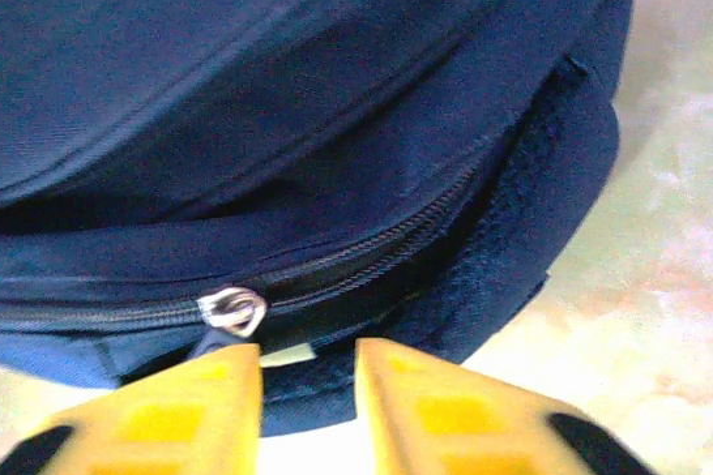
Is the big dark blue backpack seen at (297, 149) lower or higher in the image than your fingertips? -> higher
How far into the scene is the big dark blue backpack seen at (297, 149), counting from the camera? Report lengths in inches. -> 5.6
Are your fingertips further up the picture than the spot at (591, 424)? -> yes
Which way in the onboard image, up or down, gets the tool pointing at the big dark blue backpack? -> up
